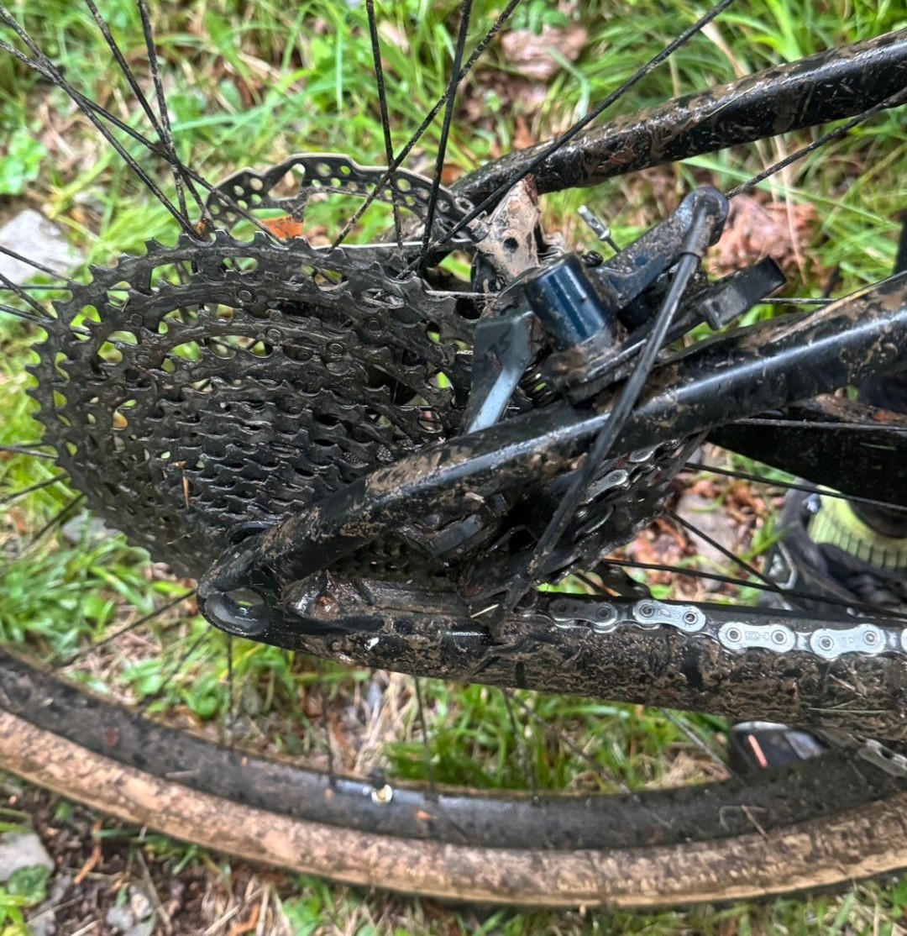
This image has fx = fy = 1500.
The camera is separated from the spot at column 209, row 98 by 73.8 centimetres.
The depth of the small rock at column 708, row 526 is 65.5 centimetres.
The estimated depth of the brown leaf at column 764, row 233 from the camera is 68.7 centimetres.
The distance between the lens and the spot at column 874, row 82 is 43.3 centimetres.
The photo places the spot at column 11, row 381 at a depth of 65.9 centimetres.
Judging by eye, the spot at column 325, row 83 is 71.4 centimetres from the camera.
